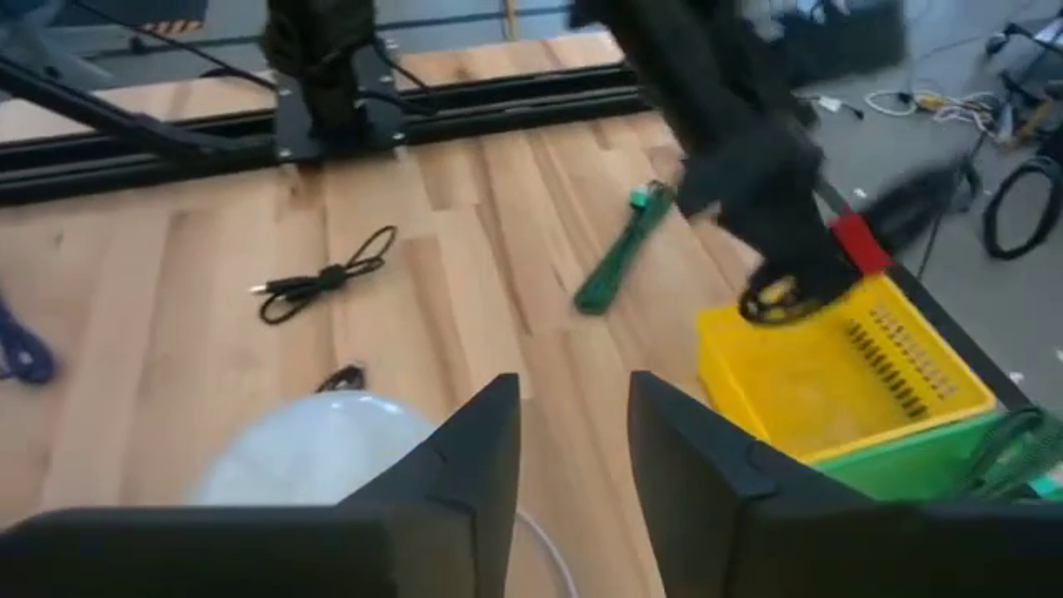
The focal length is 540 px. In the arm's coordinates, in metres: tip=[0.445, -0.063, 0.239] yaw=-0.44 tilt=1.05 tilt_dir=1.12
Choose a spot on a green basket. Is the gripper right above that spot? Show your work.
Green basket: at (906, 470)
Spot straight below the gripper: below the picture
Error right in the picture ≈ 0.225 m
Error up in the picture ≈ 0.075 m
Picture right, in the arm's axes = (cos(yaw), sin(yaw)) = (cos(-0.44), sin(-0.44)) = (0.905, -0.426)
Picture up, in the arm's axes = (-sin(yaw), cos(yaw)) = (0.426, 0.905)
Move = error right × picture right + error up × picture up = 0.225 × (0.905, -0.426) + 0.075 × (0.426, 0.905) = (0.236, -0.028) m
New position = tip + move = (0.445, -0.063) + (0.236, -0.028) = (0.681, -0.091) m
Length of the move = √(0.236² + (-0.028)²) = 0.238 m
Lined up (within 0.02 m)? 0.238 ≥ 0.02, so no
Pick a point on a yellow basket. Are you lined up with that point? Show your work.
Yellow basket: at (832, 382)
Spot straight below the gripper: below the picture
Error right in the picture ≈ 0.214 m
Error up in the picture ≈ 0.148 m
Picture right, in the arm's axes = (cos(yaw), sin(yaw)) = (cos(-0.44), sin(-0.44)) = (0.905, -0.426)
Picture up, in the arm's axes = (-sin(yaw), cos(yaw)) = (0.426, 0.905)
Move = error right × picture right + error up × picture up = 0.214 × (0.905, -0.426) + 0.148 × (0.426, 0.905) = (0.257, 0.043) m
New position = tip + move = (0.445, -0.063) + (0.257, 0.043) = (0.702, -0.020) m
Length of the move = √(0.257² + 0.043²) = 0.261 m
Lined up (within 0.02 m)? 0.261 ≥ 0.02, so no
